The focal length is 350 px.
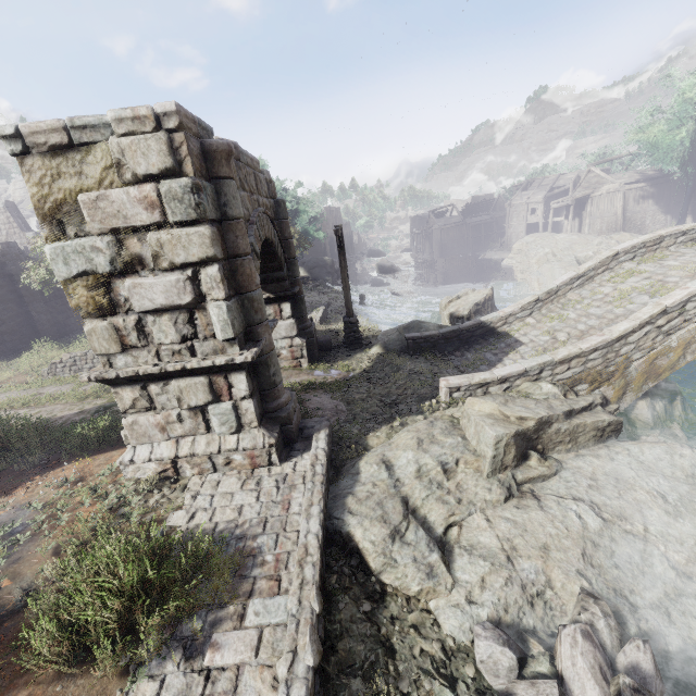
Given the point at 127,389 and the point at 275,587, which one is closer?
the point at 275,587

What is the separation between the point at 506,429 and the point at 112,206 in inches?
304

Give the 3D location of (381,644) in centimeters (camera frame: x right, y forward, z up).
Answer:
(40, 417, -355)

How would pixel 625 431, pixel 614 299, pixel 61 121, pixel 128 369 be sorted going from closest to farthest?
pixel 61 121
pixel 128 369
pixel 625 431
pixel 614 299

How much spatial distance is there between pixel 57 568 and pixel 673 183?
52.0 meters

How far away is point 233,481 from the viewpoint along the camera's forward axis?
641 centimetres

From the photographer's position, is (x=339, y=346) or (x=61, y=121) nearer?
(x=61, y=121)

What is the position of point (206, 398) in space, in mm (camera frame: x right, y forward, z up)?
(-2585, 6340, -921)

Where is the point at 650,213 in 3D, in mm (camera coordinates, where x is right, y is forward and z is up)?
(31494, 36188, 13966)

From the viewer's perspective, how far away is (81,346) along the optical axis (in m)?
17.2

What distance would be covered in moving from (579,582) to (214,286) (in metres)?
7.05

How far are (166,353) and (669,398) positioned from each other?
13071 millimetres

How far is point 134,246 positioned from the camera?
5484 millimetres

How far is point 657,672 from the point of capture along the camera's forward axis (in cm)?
399

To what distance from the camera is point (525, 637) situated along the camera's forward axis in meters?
4.42

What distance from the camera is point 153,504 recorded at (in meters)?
5.89

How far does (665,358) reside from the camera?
8812 millimetres

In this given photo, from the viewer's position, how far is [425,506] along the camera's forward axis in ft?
20.0

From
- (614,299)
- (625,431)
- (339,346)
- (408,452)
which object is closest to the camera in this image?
(408,452)

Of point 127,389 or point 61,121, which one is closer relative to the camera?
point 61,121

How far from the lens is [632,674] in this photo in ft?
13.1

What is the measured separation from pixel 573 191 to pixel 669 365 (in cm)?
4469

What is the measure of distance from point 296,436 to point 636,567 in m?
6.10
